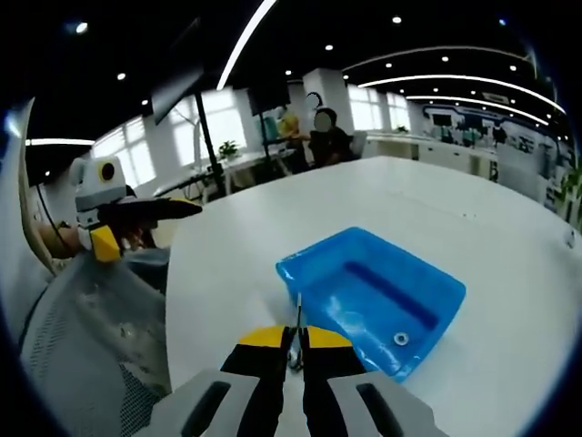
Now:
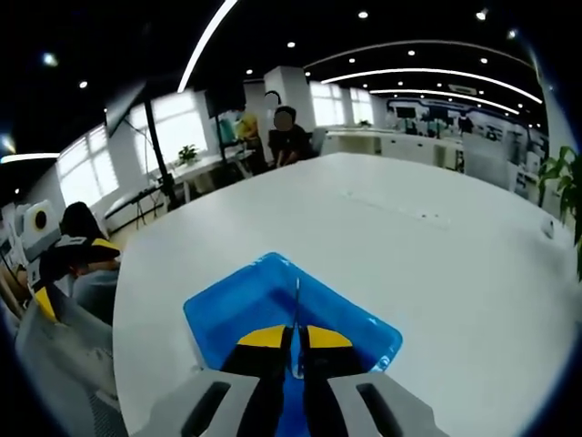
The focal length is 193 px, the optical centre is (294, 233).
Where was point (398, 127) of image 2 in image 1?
[434, 134]
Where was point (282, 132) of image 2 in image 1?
[322, 133]
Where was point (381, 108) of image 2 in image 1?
[417, 115]
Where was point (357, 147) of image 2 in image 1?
[396, 153]
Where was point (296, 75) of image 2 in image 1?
[334, 77]
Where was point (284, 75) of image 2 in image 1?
[323, 77]
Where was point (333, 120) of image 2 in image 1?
[371, 125]
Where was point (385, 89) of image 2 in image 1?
[421, 95]
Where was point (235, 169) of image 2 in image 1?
[276, 167]
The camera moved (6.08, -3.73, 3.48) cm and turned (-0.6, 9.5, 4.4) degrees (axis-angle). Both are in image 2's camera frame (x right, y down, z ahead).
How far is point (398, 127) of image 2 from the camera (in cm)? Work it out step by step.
In image 1: (434, 134)
Lens distortion: too large to triangulate
Depth by eye ≈ 412.1 cm
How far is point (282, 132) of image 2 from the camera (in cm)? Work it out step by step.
In image 1: (322, 133)
Lens distortion: too large to triangulate
Depth by eye ≈ 187.5 cm
